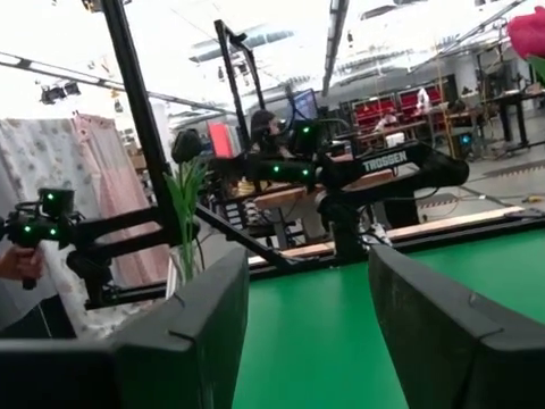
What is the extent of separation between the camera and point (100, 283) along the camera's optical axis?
928mm

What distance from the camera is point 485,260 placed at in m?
0.638

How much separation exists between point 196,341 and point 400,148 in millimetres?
752

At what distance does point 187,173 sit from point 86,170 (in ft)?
11.262

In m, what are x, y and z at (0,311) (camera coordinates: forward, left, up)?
(2.460, 1.856, -0.732)

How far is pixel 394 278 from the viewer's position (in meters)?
0.087

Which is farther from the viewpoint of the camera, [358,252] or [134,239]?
[134,239]

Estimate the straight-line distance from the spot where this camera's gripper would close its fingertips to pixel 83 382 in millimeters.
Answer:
80

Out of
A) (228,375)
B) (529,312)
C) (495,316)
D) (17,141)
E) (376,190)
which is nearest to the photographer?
(495,316)

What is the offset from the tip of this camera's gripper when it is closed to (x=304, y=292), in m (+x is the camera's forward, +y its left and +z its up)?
(0.587, -0.051, -0.148)

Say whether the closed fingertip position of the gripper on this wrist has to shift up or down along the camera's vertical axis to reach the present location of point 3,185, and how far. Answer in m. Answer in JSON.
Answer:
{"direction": "up", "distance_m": 0.156}

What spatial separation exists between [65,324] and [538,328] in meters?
3.597

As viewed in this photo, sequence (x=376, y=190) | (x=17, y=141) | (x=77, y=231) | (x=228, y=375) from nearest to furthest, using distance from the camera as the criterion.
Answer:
(x=228, y=375)
(x=376, y=190)
(x=77, y=231)
(x=17, y=141)

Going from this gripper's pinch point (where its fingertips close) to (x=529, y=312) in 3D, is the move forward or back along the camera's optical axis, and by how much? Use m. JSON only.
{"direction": "forward", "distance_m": 0.352}

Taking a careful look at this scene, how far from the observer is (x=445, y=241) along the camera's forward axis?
75.7 cm

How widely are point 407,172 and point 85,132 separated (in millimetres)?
3674

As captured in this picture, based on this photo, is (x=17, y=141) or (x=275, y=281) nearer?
(x=275, y=281)

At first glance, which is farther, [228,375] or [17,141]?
[17,141]

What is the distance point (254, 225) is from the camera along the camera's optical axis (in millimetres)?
2575

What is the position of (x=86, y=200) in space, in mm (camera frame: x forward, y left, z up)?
(3479, 1778, 38)

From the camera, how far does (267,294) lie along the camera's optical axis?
736mm

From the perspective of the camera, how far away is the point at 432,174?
748 mm

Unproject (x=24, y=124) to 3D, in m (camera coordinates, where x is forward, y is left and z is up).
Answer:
(2.990, 2.056, 0.663)

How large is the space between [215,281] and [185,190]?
0.544 metres

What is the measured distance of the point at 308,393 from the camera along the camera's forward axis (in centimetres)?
41.5

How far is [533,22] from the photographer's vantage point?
331 mm

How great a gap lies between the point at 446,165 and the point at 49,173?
3.276 metres
